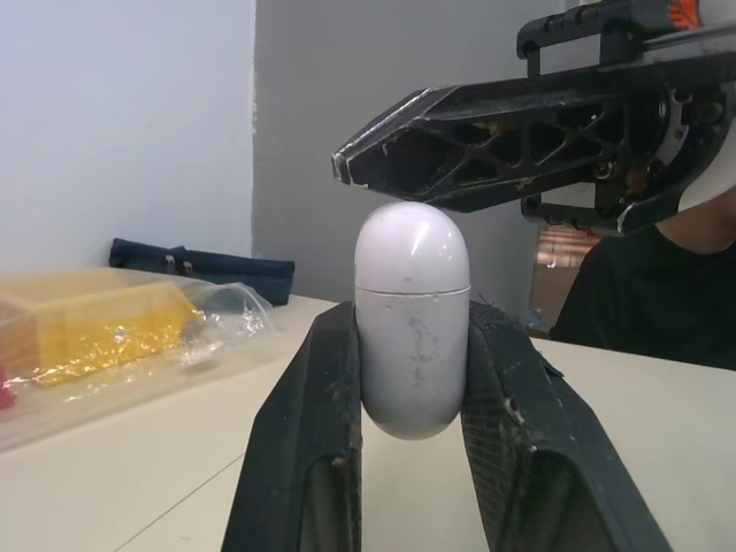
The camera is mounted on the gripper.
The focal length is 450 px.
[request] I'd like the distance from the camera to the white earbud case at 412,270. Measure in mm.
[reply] ~74 millimeters
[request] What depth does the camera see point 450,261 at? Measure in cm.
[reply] ~7.6 centimeters
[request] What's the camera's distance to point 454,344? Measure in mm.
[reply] ~77 millimeters
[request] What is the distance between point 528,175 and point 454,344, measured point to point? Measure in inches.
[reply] ~2.3 inches
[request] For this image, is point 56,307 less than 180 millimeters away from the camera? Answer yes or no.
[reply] No
